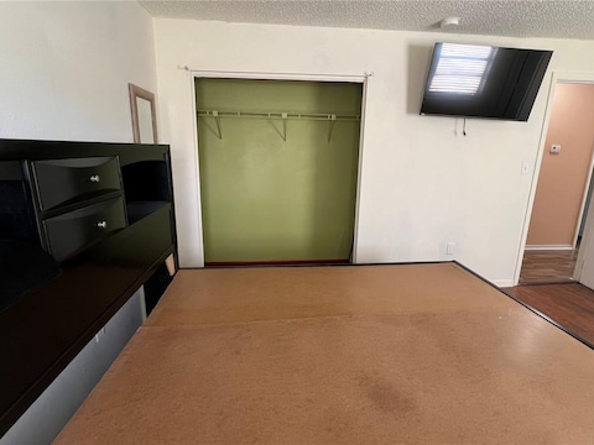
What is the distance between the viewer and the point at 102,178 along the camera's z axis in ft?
3.21

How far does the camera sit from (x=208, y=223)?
3.50 meters

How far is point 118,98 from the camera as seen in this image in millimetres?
1878

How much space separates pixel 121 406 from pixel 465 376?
3.29 ft

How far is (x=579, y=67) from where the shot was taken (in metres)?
2.82

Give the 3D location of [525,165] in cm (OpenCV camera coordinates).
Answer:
(219, -55, 298)

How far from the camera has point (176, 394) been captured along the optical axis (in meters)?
0.88

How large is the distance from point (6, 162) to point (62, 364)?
523 mm

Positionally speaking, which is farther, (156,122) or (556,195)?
(556,195)

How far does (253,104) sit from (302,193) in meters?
1.07

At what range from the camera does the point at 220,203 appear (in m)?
3.46

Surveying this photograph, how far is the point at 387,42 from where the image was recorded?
2661mm

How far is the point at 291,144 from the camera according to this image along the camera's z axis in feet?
11.0

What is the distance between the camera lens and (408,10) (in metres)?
2.23

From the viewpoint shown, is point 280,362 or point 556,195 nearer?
point 280,362

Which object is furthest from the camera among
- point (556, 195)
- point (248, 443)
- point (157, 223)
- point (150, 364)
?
point (556, 195)

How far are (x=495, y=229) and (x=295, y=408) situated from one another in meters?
3.06

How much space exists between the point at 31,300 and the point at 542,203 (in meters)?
5.28

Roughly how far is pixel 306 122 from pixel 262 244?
142 cm

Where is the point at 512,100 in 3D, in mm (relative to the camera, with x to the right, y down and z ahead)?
(1855, -1046, 2668)

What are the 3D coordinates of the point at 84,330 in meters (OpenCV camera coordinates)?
(-0.62, 0.32, 0.92)

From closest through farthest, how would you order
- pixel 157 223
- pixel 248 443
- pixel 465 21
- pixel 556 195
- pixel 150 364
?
pixel 248 443
pixel 150 364
pixel 157 223
pixel 465 21
pixel 556 195

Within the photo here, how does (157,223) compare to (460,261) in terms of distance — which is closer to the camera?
(157,223)
